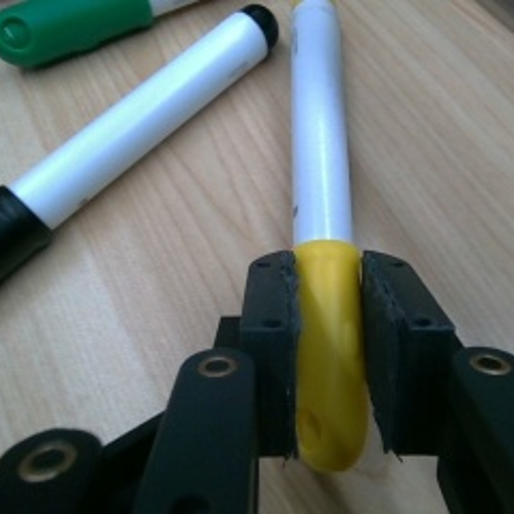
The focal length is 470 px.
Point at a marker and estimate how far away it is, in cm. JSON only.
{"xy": [330, 399], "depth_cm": 8.3}
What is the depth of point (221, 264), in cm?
12.2
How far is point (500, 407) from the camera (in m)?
0.06
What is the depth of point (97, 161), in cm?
12.0
